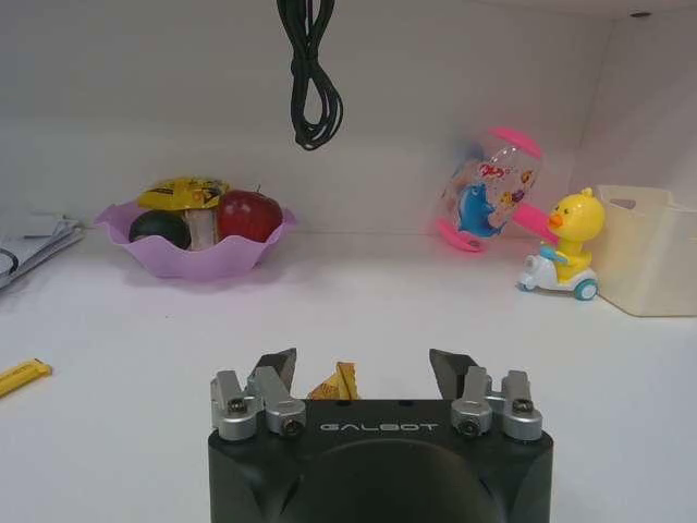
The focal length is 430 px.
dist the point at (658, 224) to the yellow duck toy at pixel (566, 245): 8.7 cm.
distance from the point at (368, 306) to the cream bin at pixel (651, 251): 29.9 cm.
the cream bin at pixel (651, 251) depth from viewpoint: 43.6 cm.
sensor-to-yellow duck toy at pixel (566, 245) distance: 48.4 cm.
